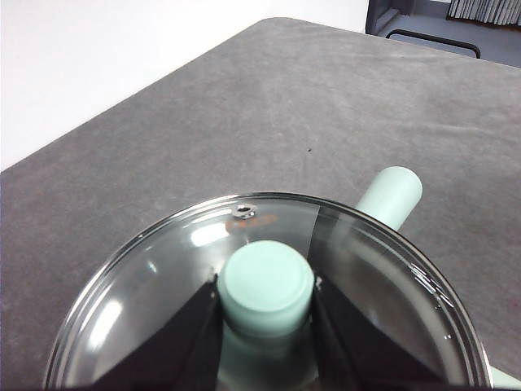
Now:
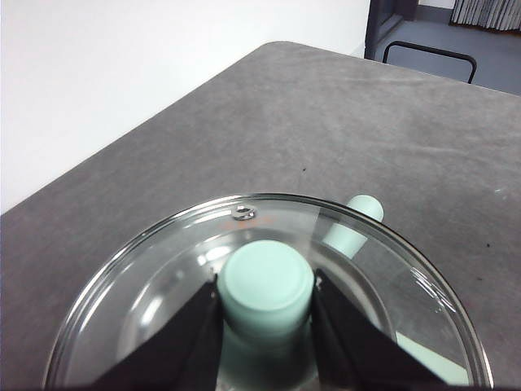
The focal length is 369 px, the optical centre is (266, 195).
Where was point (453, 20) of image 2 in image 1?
[450, 14]
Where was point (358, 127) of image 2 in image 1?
[369, 105]
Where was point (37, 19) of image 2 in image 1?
out of view
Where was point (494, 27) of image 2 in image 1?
[492, 21]
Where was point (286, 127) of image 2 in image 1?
[288, 105]
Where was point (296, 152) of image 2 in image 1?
[300, 131]
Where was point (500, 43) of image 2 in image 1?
[498, 37]
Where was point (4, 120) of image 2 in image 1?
out of view
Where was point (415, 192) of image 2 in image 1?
[439, 175]
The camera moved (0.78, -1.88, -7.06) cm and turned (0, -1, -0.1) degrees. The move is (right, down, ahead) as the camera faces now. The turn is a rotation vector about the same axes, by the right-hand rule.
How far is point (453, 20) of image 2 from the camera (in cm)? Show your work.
Match in image 1: (450, 14)
Lens distortion: small
With the camera's turn undone = (450, 14) rotated by (0, 1, 0.1) degrees = (458, 13)
Shift in y = 13 − 20 = -7 px, too small to triangulate
Depth ≈ 278.0 cm
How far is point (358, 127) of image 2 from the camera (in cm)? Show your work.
Match in image 1: (369, 105)
Lens distortion: small
With the camera's turn undone = (369, 105) rotated by (0, 1, 0.1) degrees = (376, 105)
Shift in y = 105 − 127 = -22 px
Pixels from centre = 105 − 195 = -90 px
Depth = (focal length × move down − pixels from centre × move ahead) / shift = (369 × (-1.88) − (-90) × (-7.06)) / (-22) = (-693.72 − 635.4) / (-22) = -1329.12 / (-22) = 60.4 cm
